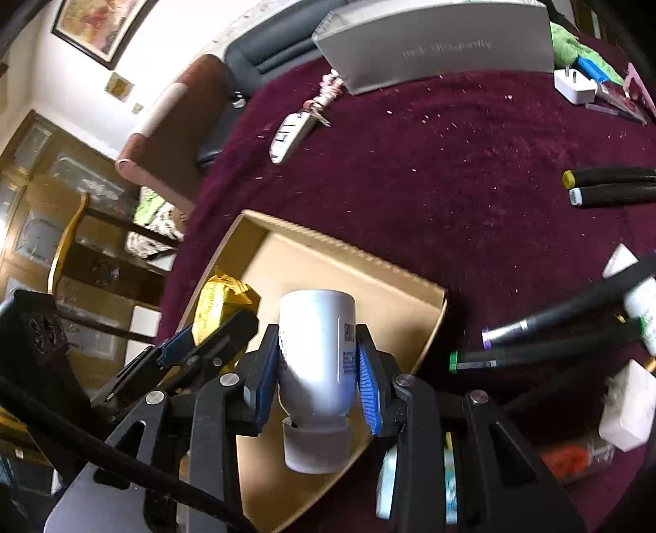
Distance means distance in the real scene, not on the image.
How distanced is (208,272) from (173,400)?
0.183 meters

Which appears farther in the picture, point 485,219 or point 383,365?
point 485,219

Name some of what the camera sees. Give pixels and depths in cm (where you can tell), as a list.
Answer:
- markers (607, 187)
- tray floor (311, 271): 21.4 cm
- white bottle (317, 352): 9.2 cm
- packet (221, 302): 14.4 cm

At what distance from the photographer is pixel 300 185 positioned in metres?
0.262

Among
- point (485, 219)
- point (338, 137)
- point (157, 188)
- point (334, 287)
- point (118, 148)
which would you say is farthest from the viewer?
point (118, 148)

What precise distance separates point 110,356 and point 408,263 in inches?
124.88

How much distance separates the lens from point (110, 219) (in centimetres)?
62.9

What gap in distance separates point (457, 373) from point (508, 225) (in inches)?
4.16

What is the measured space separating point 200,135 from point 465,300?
1.435 meters

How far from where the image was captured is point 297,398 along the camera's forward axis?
91 mm

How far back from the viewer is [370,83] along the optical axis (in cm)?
24.4

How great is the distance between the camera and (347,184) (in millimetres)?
227

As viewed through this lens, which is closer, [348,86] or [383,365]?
[383,365]

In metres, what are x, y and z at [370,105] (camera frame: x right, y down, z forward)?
(0.065, -0.193, 0.248)

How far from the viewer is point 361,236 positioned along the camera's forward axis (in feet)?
0.659

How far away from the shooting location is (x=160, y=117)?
0.916 metres

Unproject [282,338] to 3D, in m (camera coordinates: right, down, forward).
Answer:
(-0.013, 0.028, 0.100)

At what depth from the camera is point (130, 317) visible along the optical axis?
2341 millimetres
